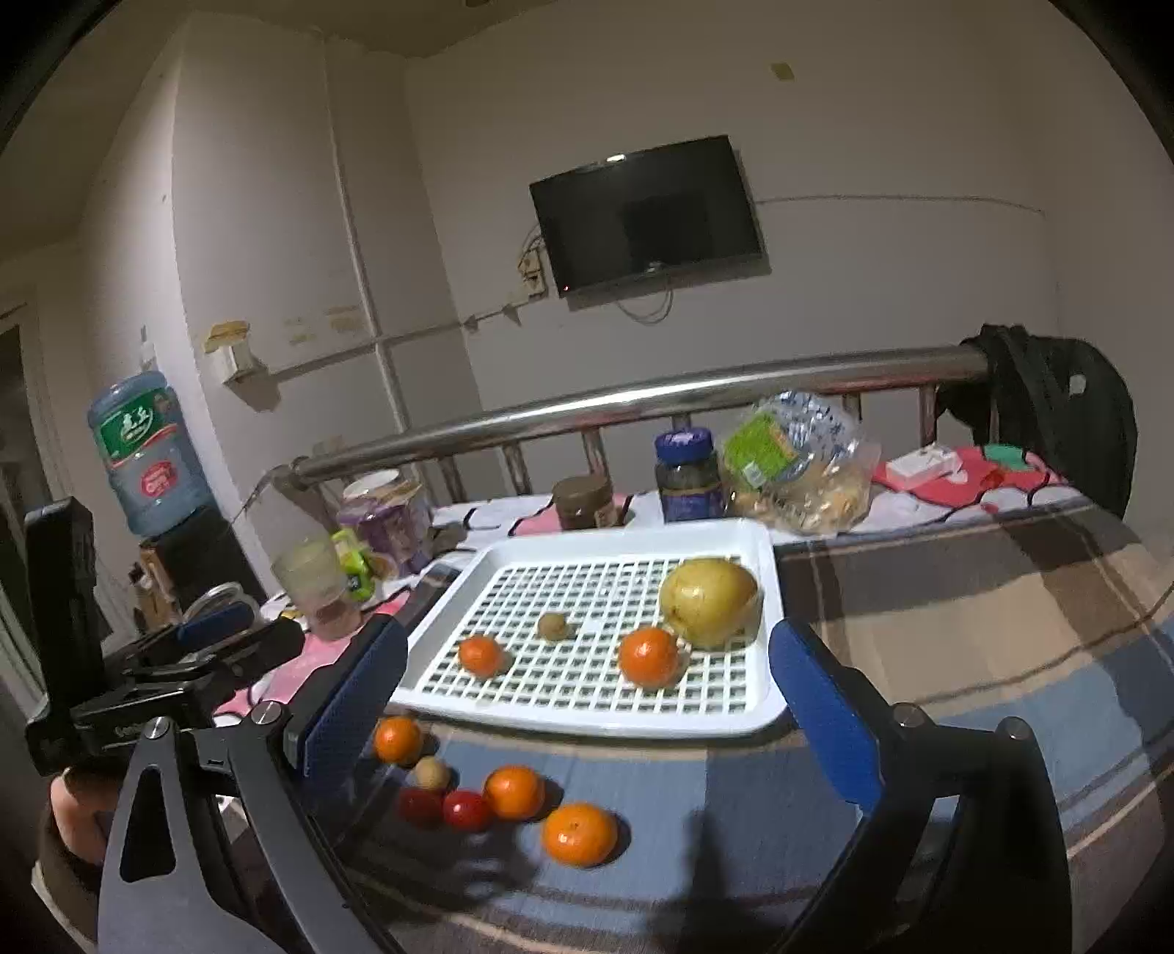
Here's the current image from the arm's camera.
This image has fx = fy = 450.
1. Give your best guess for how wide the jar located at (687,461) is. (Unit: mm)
66 millimeters.
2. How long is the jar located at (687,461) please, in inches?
3.8 inches.
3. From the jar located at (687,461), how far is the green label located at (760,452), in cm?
8.4 centimeters.
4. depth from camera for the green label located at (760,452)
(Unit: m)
0.455 meters.
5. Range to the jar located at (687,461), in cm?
45.2 centimeters.
